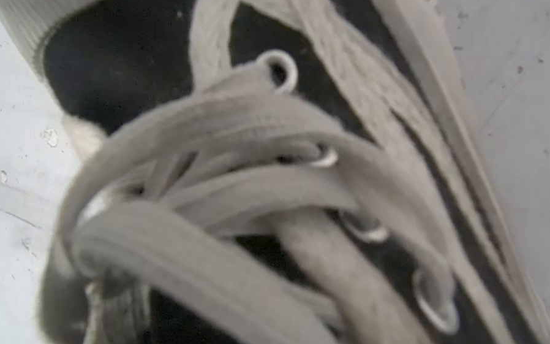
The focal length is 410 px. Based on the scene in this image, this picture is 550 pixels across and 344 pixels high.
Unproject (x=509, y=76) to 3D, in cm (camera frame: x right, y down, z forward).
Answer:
(7.7, -2.9, 13.5)

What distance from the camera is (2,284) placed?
0.257 m

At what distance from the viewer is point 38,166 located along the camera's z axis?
8.90 inches

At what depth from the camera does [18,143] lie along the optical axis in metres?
0.229

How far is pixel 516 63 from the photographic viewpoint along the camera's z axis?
0.440ft

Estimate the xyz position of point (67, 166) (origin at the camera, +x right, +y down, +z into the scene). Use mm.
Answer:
(-108, -2, 218)

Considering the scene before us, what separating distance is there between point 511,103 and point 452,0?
0.037 metres

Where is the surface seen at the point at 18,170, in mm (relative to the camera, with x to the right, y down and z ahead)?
(-142, 0, 233)

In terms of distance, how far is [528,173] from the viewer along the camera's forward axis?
13.7 cm

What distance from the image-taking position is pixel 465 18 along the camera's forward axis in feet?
0.451

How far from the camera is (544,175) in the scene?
0.445 ft

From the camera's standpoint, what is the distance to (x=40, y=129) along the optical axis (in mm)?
220

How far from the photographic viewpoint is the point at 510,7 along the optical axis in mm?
132
